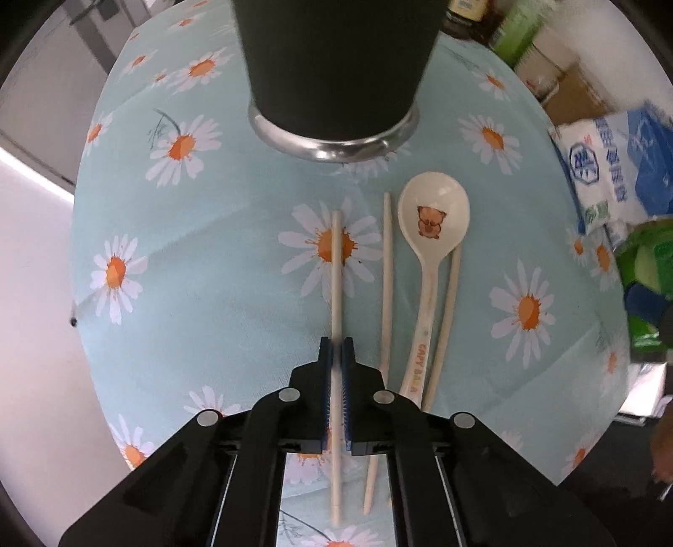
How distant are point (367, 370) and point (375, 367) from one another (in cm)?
3.6

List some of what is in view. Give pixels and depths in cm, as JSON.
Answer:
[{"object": "cream spoon", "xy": [433, 219], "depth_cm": 13.9}, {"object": "daisy tablecloth", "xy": [189, 253], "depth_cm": 13.2}, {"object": "black utensil holder", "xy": [337, 63], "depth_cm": 8.1}]

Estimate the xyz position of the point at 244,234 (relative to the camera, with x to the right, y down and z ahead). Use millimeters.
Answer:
(-52, -26, 135)

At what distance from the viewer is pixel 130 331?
123mm

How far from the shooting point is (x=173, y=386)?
0.121m

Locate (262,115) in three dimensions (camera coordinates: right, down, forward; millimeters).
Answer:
(-47, -104, 133)

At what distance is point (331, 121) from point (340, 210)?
5.0cm

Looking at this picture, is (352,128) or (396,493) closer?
(396,493)

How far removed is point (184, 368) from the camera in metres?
0.123

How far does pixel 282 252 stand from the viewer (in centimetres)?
13.5

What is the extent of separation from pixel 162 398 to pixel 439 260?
0.590 feet

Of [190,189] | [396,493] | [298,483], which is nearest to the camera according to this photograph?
[396,493]

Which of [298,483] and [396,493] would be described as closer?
[396,493]

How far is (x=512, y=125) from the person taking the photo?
160mm

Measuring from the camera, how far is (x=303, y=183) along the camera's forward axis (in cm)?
14.1

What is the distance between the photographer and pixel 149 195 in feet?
0.446

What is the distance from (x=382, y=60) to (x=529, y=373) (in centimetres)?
19.8

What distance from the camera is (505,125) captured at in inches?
6.26
